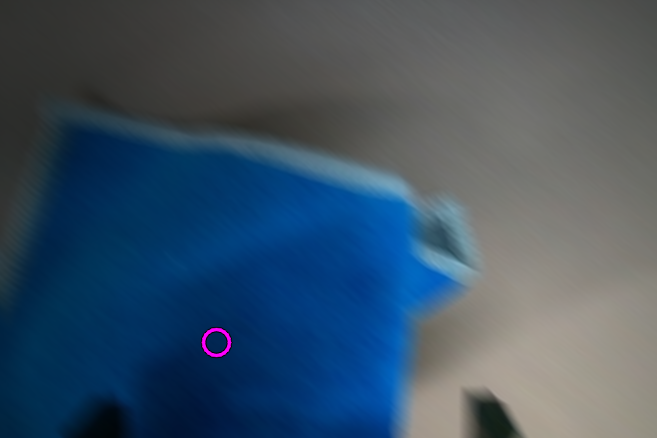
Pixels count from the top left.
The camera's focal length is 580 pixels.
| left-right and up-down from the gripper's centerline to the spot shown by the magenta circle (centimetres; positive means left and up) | (2.1, 2.3) |
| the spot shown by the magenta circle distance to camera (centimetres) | 14.9 |
